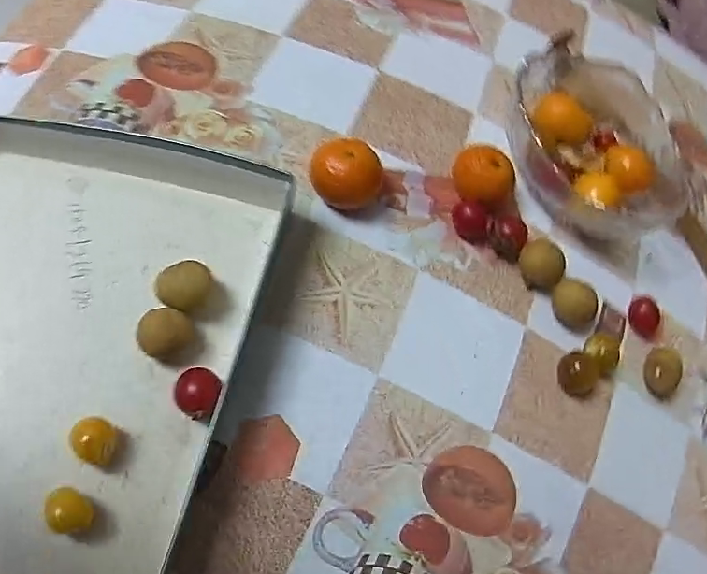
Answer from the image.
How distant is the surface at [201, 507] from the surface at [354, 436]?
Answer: 3.2 inches.
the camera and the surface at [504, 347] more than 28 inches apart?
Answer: No.
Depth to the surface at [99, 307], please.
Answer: 10.4 inches.
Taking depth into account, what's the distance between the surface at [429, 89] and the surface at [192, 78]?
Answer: 5.9 inches.
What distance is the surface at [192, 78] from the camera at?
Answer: 13.2 inches.
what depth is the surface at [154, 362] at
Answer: 10.2 inches.
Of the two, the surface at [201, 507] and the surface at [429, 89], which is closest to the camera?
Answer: The surface at [201, 507].
